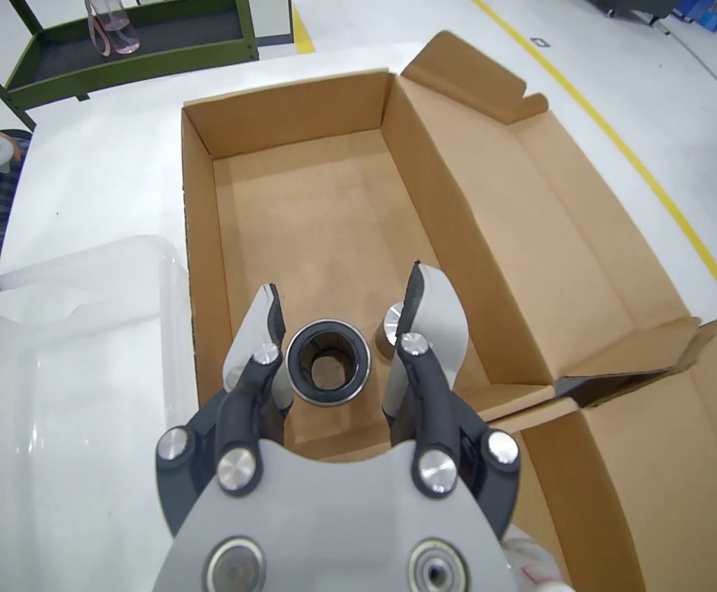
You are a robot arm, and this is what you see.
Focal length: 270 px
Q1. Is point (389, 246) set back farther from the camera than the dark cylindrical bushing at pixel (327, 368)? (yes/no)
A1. yes

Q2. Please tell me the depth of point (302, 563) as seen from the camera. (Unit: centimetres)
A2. about 4.4cm

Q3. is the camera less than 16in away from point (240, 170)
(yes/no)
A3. yes

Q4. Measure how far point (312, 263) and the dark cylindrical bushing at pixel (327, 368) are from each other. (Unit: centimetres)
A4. about 9.7cm

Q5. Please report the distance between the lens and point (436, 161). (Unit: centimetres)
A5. about 22.9cm

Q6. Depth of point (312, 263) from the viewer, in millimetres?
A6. about 256mm

